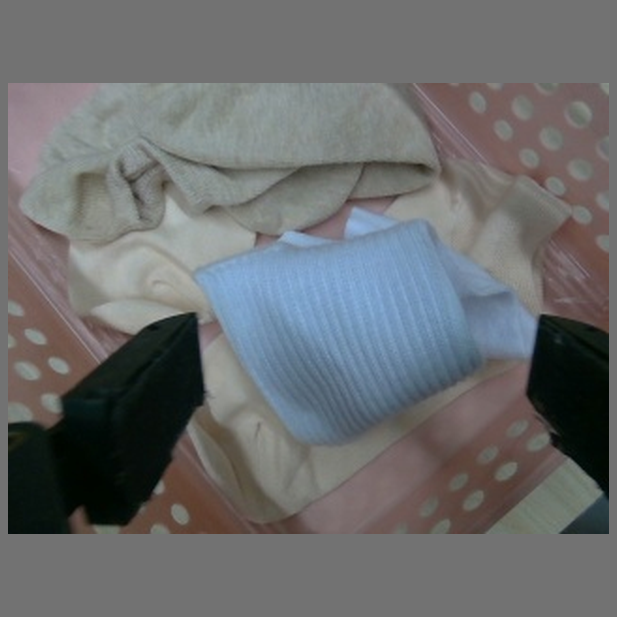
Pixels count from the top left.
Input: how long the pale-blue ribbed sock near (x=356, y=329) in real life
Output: Around 8.6 centimetres
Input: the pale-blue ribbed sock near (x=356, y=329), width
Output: Around 5.3 centimetres
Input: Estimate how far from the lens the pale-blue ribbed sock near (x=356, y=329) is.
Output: Around 11.6 centimetres
